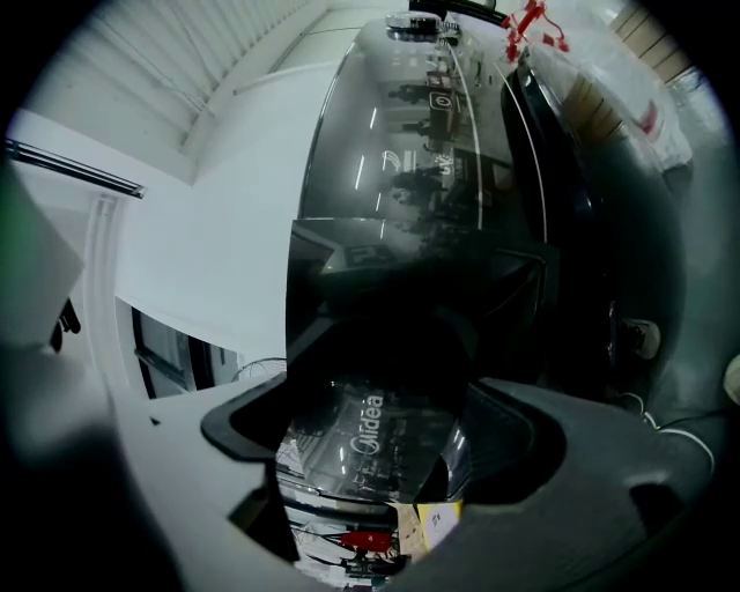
Depth estimate for the surface at (254,261), please. (in cm)
Roughly 87.0cm.
What distance is the surface at (266,302) from the camera at? (in cm)
86.7cm, roughly.
Straight-line distance, the surface at (213,346) to the surface at (266,302)? (in cm)
Roughly 62.6cm.
please estimate depth for the surface at (213,346)
(in cm)
Close to 94.0cm.
The surface at (237,328) from the surface at (294,174), distance? (in cm)
The distance is about 97.5cm.
Tell me how far into the scene the surface at (294,174) sits, measured from the camera. (in cm)
Its depth is about 85.5cm.
